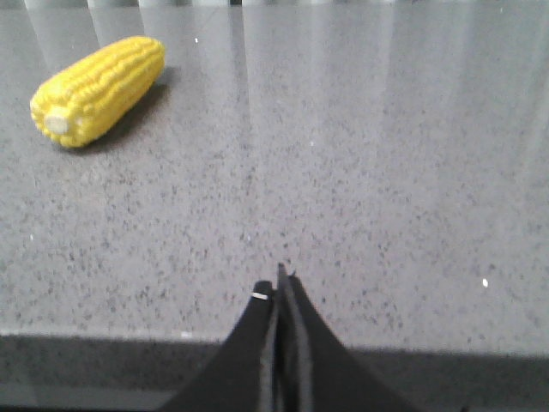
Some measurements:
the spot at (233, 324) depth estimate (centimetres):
17.4
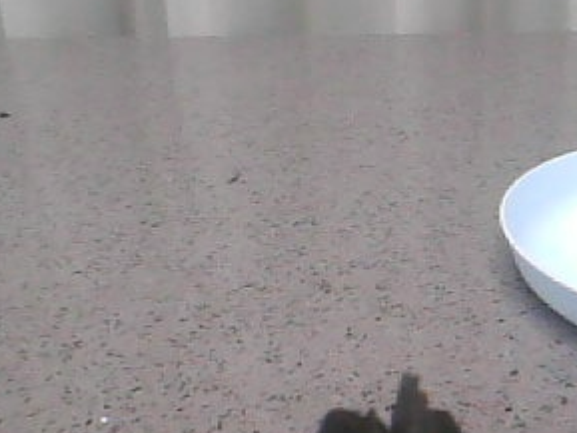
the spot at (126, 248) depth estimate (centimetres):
39.5
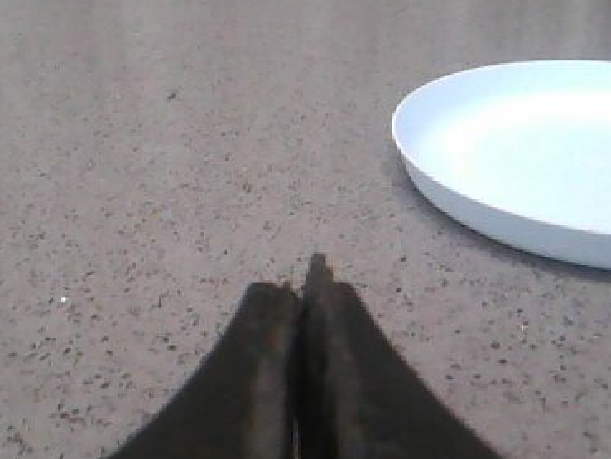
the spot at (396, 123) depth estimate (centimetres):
35.6
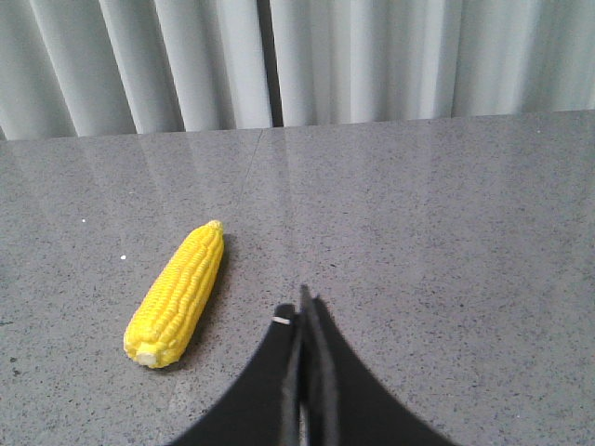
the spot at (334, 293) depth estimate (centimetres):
43.2
